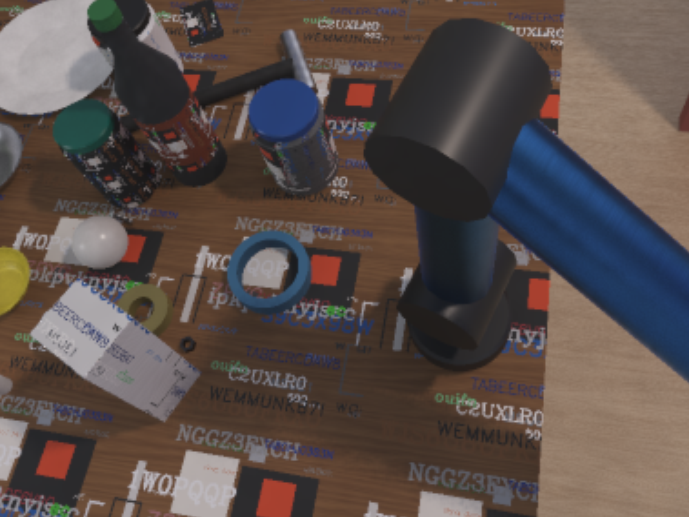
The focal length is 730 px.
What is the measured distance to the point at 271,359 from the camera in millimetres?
854

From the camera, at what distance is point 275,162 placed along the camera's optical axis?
862 millimetres

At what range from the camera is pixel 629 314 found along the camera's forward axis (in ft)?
1.560

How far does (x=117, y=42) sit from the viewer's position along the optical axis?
73.3cm

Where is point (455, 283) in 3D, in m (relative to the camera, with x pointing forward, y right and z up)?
(0.633, 0.096, -0.020)

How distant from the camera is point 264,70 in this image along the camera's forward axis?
0.994m

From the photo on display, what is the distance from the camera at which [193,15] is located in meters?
1.090

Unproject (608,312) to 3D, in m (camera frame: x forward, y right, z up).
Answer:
(0.490, 0.177, -0.035)

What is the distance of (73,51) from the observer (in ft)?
3.589

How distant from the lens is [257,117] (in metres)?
0.822

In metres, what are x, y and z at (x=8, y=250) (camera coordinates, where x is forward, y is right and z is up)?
(0.938, -0.431, 0.013)

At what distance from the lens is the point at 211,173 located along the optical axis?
950mm
